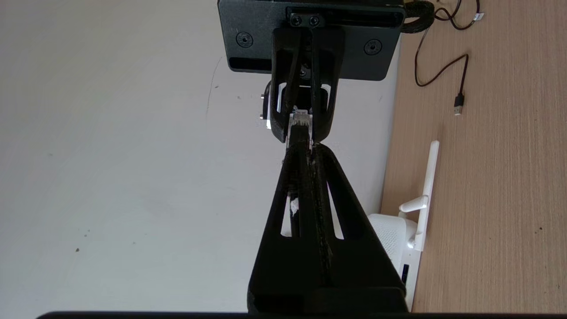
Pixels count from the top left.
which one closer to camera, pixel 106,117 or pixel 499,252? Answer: Pixel 499,252.
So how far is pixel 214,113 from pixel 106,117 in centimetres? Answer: 18.9 cm.
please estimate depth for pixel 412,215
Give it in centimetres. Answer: 47.1 cm.
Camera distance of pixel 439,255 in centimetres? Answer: 41.1 cm.
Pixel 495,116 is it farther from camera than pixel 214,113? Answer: No.
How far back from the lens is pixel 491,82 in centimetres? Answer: 40.1 cm.
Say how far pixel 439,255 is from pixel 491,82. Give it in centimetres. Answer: 25.5 cm.
